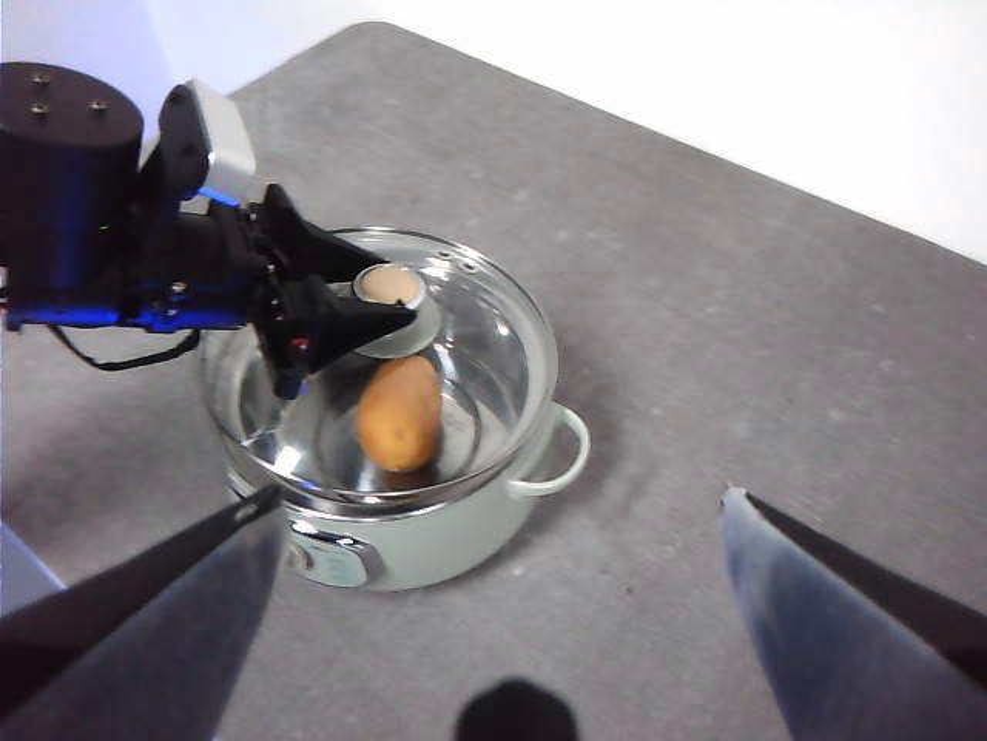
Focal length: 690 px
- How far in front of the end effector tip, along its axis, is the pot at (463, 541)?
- 0.279 m
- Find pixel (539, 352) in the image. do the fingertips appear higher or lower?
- Lower
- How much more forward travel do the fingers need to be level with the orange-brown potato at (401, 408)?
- 0.340 m
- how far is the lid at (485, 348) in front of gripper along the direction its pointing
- 0.395 m
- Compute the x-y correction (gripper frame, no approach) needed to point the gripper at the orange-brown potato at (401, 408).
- Left by 0.074 m and down by 0.135 m
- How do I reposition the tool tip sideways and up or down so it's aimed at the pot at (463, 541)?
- Left by 0.028 m and down by 0.205 m
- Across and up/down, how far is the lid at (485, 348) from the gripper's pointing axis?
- Left by 0.015 m and down by 0.109 m
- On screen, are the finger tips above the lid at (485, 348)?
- No
